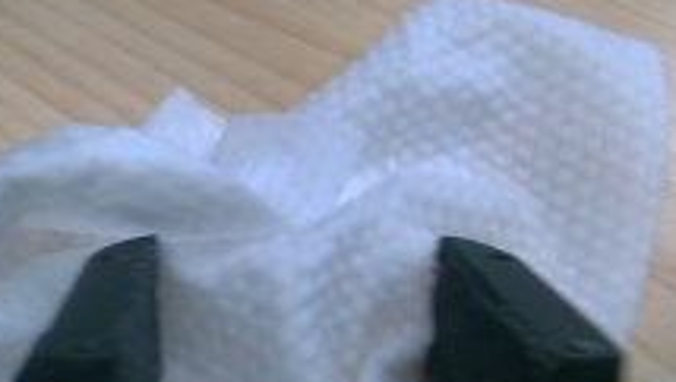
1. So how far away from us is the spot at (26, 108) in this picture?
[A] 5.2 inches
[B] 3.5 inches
A
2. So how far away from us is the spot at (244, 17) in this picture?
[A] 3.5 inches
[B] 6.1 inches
B
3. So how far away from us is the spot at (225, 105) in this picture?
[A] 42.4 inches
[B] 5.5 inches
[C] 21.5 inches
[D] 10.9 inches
B
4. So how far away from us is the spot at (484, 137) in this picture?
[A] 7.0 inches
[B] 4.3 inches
B
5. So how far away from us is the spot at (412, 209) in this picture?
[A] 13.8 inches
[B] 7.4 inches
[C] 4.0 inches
C
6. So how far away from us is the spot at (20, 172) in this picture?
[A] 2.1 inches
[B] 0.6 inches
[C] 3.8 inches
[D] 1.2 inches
C
